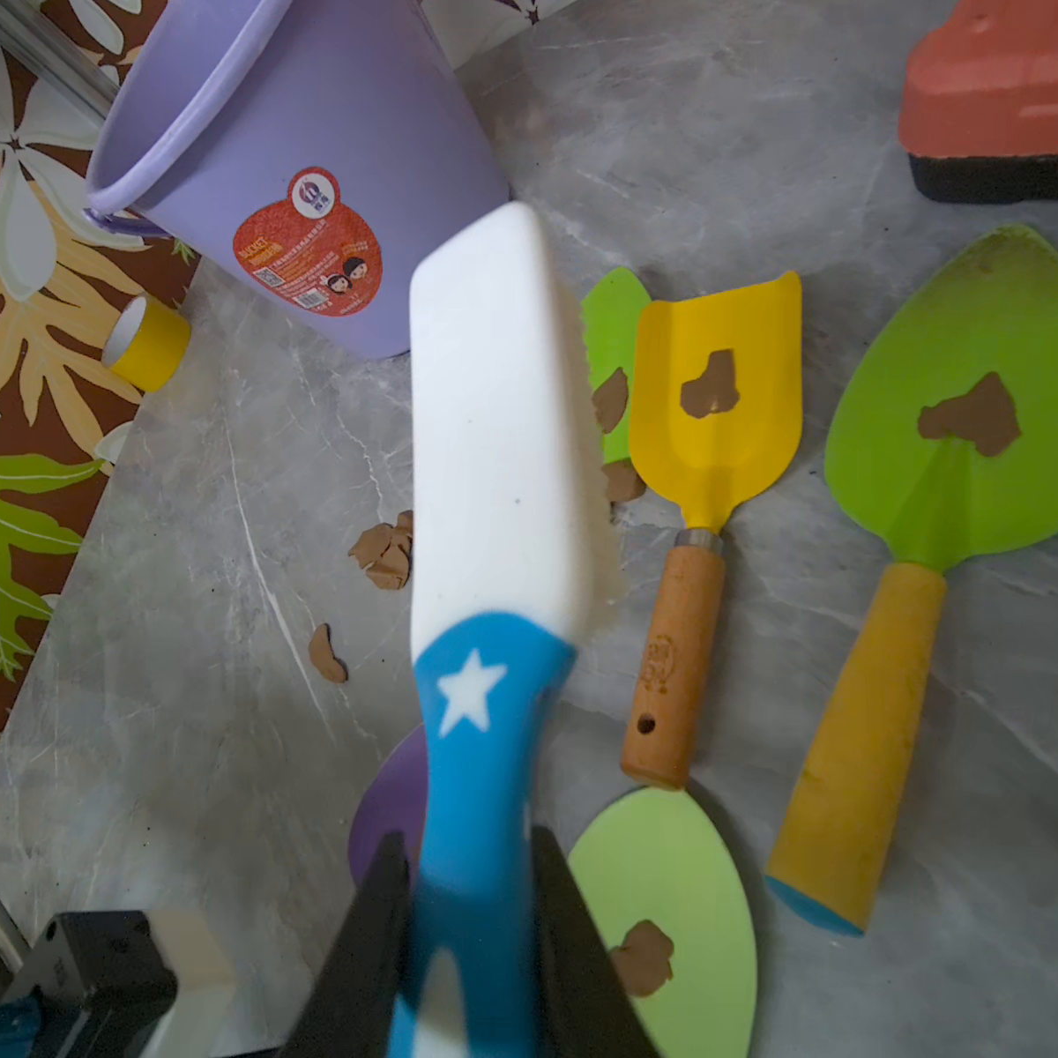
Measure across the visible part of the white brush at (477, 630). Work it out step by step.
Real size ≈ 3.0 cm
Edges: (412, 629), (588, 634)
Apparent size = √((588 − 412)² + (634 − 629)²) = 176 px
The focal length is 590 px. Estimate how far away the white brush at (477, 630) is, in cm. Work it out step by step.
Distance from the camera = focal length × real size / apparent size = 590 × 3.0 / 176 = 10.1 cm
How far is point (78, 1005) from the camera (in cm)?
14.2
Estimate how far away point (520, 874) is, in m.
0.08
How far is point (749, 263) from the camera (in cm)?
27.3
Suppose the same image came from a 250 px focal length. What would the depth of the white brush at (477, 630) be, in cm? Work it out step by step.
Distance from the camera = focal length × real size / apparent size = 250 × 3.0 / 176 = 4.3 cm
